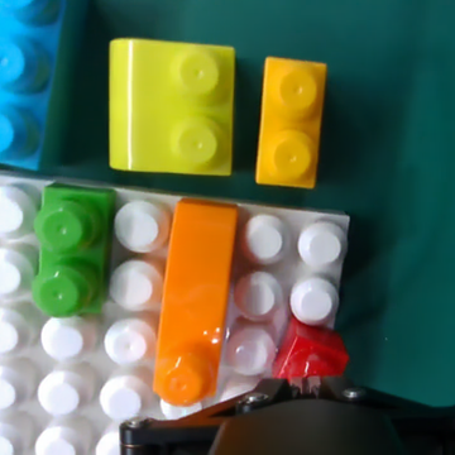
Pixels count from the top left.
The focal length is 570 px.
Operator: how far is it the orange block at (195, 300) to the red block at (311, 351)
Robot: 0.066 m
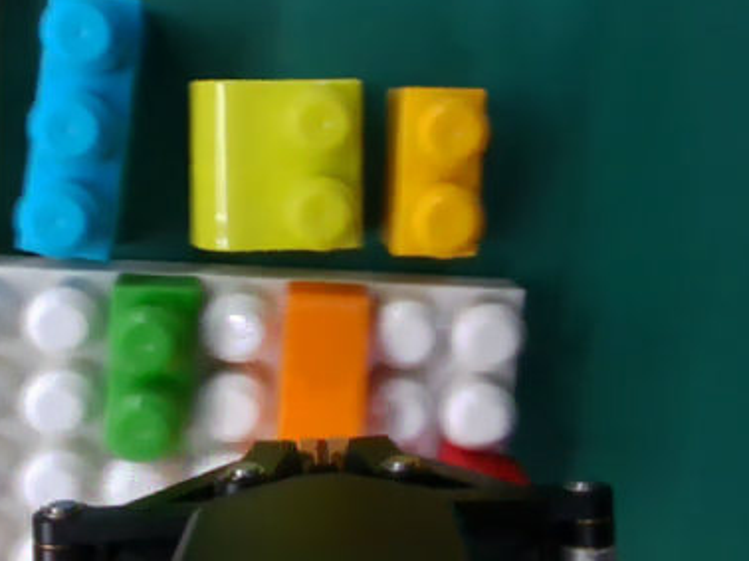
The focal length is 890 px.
Operator: how far is it the orange brick at (325, 357) to the green brick at (151, 367)
Robot: 0.063 m
